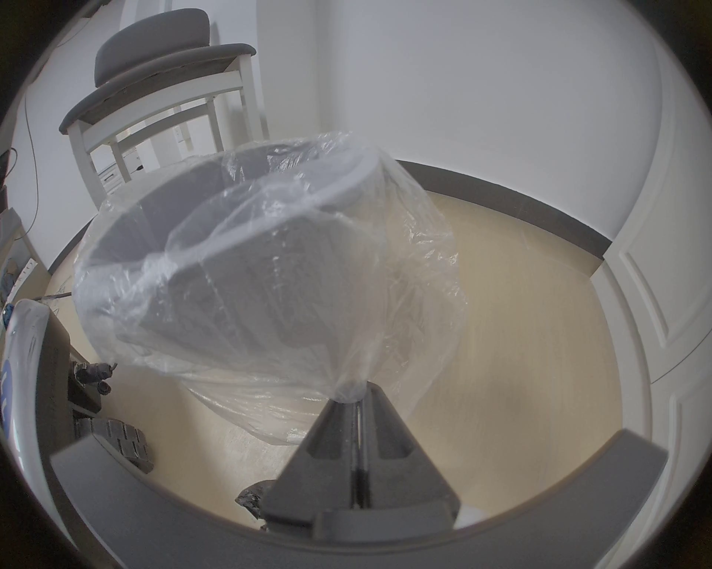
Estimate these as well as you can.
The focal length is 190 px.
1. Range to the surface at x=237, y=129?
Its depth is about 47.0cm.
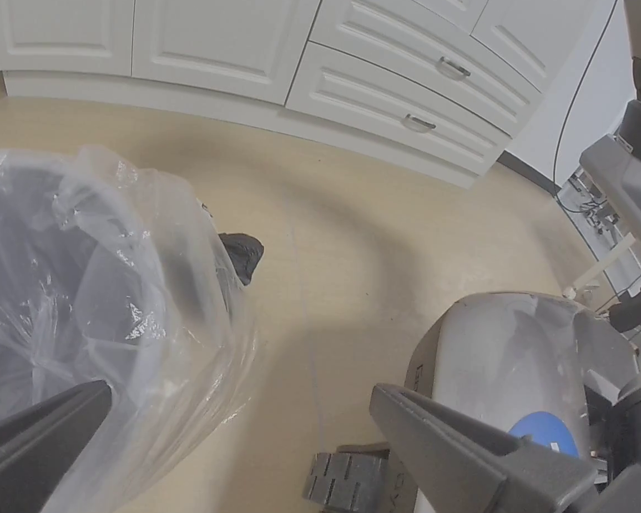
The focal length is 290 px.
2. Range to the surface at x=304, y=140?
Its depth is about 80.0cm.
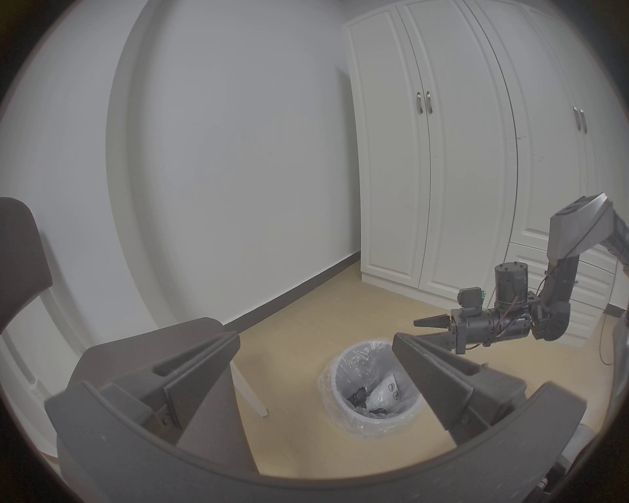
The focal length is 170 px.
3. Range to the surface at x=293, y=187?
Its depth is about 85.6cm.
